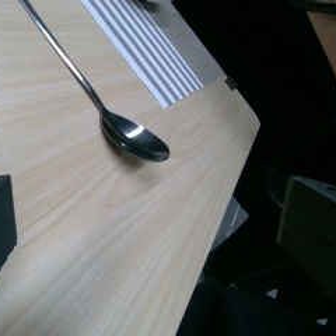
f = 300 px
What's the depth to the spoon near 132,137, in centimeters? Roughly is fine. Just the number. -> 19
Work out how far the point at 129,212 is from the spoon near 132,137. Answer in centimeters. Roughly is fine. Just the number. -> 5
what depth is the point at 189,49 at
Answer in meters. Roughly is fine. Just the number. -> 0.44
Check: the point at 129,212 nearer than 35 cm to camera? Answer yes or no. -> yes
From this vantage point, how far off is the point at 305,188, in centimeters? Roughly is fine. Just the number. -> 9
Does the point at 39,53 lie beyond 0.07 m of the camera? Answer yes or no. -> yes
